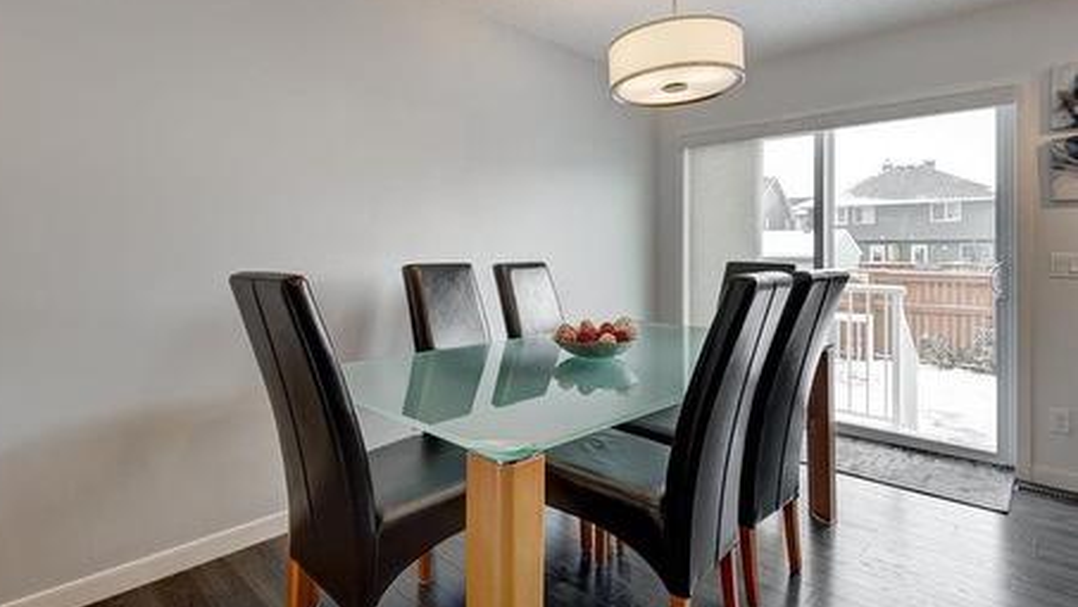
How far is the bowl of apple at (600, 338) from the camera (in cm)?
193.1
